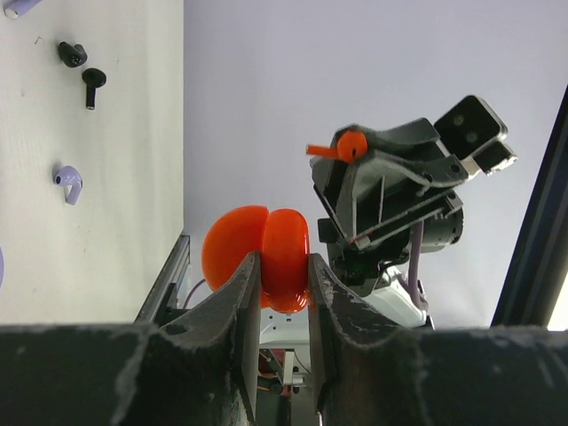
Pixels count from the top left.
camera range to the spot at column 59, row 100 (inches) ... 9.5
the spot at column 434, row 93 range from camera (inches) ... 32.3
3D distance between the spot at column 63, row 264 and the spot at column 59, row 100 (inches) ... 4.7
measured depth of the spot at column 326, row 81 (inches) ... 30.7
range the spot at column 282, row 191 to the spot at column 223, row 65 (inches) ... 12.4
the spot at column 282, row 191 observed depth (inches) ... 33.5
